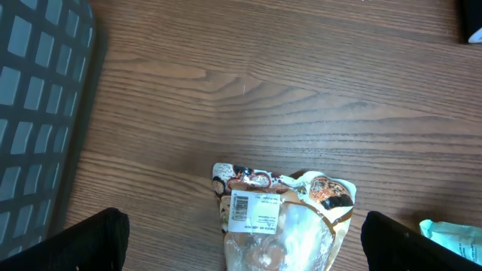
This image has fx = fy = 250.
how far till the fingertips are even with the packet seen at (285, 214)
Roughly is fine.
113 mm.
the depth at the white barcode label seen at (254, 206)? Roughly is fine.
239 mm.
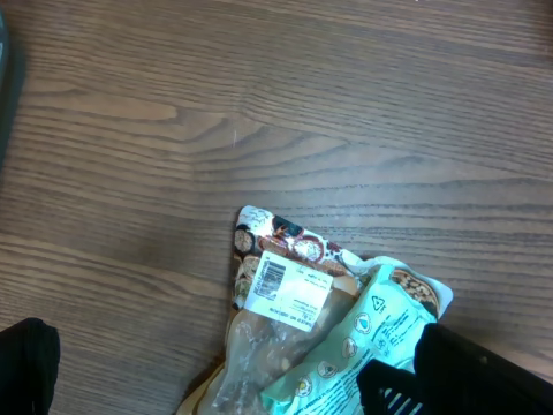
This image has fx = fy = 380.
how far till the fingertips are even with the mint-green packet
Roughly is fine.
100 mm.
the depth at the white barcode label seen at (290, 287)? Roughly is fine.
240 mm.
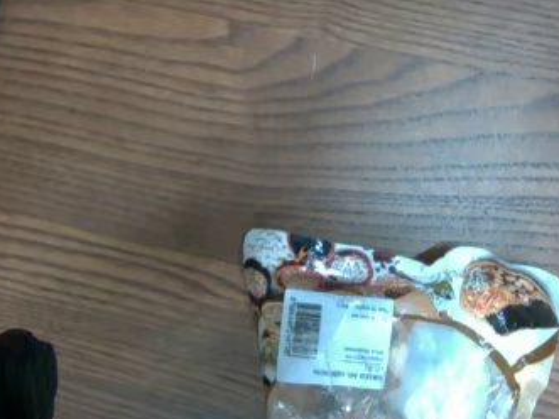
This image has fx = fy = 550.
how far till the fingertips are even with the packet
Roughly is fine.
117 mm.
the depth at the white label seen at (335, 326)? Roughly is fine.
242 mm.
